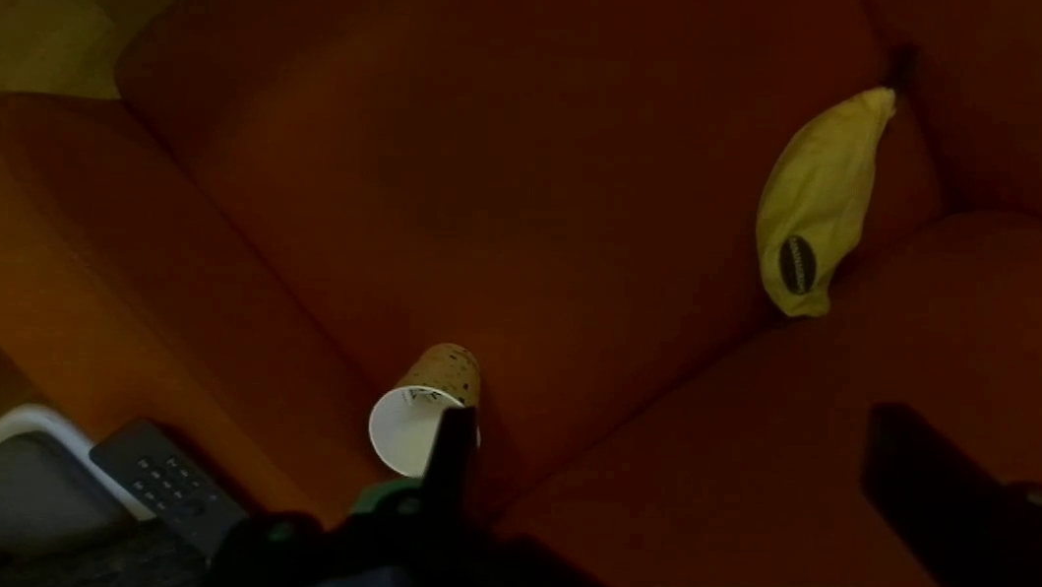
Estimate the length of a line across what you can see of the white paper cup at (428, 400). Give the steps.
Actual size ~ 12.0 cm
Opposite edges: (383, 459), (467, 351)
Apparent size = sqrt((467 - 383)**2 + (459 - 351)**2) = 137 px
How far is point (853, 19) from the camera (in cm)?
59.6
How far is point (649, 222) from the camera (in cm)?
63.8
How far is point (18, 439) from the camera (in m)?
0.68
